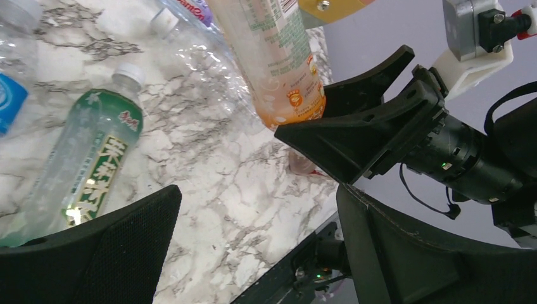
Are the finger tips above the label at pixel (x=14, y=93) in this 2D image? No.
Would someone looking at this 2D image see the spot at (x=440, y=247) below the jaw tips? Yes.
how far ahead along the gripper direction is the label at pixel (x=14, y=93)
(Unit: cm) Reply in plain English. Roughly 9.2 cm ahead of the tips.
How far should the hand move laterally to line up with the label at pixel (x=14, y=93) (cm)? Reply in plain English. Looks like 19.0 cm to the left.
